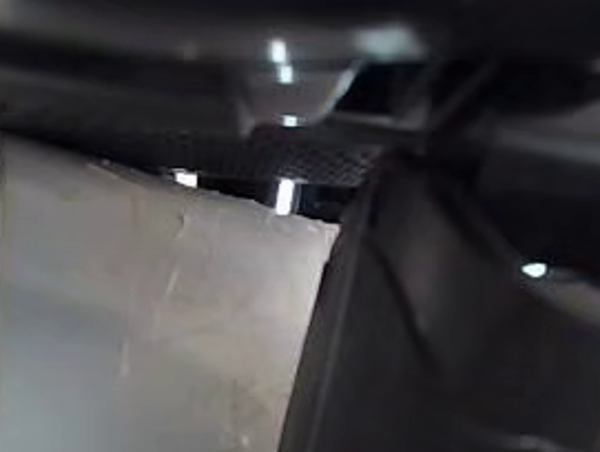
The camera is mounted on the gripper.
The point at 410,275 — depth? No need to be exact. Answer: ~6 centimeters
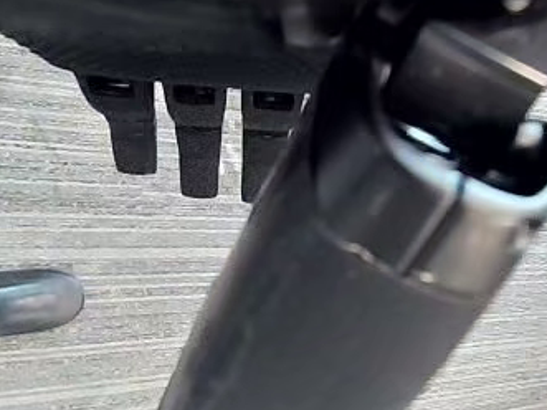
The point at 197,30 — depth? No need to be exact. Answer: ~6 centimeters
